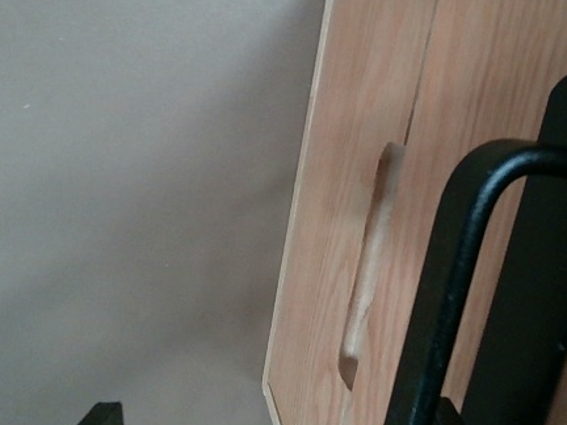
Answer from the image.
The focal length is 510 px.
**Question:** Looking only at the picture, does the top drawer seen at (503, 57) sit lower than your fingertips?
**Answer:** No.

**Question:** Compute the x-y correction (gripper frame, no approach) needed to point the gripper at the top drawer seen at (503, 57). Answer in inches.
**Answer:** Shift 2.9 in to the right and 4.1 in up.

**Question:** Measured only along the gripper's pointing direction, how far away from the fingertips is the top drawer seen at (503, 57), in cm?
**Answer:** I'd say 1.4 cm.

